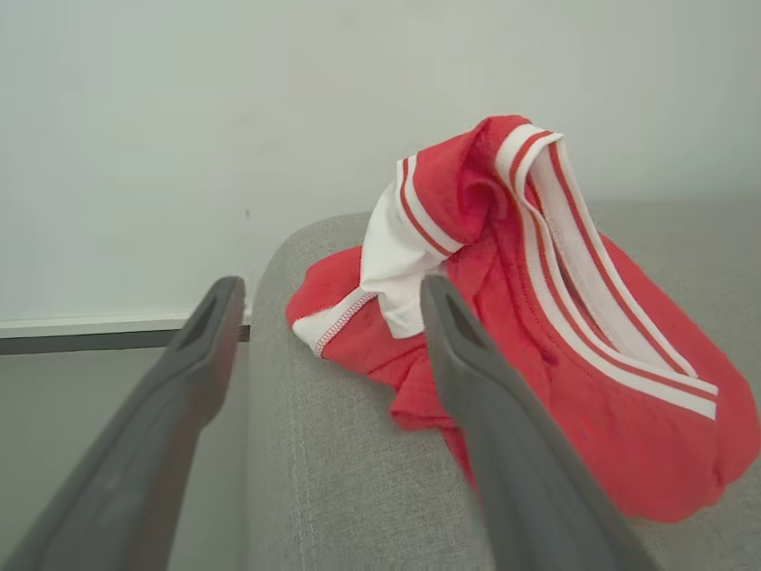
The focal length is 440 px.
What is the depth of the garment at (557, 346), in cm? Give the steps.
Actual size ≈ 21.7 cm
Opposite edges: (381, 195), (723, 488)
Apparent size = √((723 - 381)² + (488 - 195)²) = 450 px
Distance = focal length × actual size / apparent size = 440 × 21.7 / 450 = 21.2 cm
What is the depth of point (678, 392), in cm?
20.4
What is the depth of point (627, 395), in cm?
20.6
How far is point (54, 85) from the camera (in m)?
0.47
